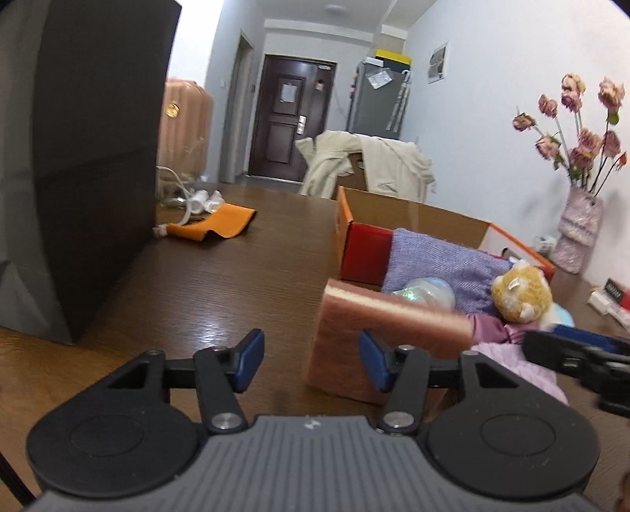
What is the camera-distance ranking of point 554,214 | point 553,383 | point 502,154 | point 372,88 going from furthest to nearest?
1. point 372,88
2. point 502,154
3. point 554,214
4. point 553,383

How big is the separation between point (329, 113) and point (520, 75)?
3.609m

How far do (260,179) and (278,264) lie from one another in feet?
13.953

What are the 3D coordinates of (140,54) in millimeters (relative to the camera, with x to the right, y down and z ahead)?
(-169, -203, 195)

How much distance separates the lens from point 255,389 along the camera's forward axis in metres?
0.177

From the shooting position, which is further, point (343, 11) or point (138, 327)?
point (343, 11)

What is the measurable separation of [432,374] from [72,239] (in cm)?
23.3

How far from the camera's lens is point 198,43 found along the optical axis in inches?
76.75

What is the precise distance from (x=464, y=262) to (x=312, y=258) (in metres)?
0.186

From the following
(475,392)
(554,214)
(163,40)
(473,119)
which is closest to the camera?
(475,392)

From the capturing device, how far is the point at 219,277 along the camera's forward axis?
0.295 m

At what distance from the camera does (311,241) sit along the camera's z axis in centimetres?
42.7

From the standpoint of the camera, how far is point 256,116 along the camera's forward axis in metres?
4.129

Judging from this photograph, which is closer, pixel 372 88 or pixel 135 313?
pixel 135 313

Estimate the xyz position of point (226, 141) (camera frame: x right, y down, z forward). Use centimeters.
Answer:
(-113.2, -158.2, 347.8)

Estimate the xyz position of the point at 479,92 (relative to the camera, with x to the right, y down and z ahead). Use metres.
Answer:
(0.916, -0.941, 1.235)

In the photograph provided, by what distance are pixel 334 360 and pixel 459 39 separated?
2228 millimetres

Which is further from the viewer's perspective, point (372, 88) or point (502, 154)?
point (372, 88)

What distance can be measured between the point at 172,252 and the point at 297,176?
438.4cm

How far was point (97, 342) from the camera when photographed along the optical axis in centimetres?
17.3

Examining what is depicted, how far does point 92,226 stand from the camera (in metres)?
0.189

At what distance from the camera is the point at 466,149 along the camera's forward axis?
55.59 inches

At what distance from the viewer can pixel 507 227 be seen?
1.024m
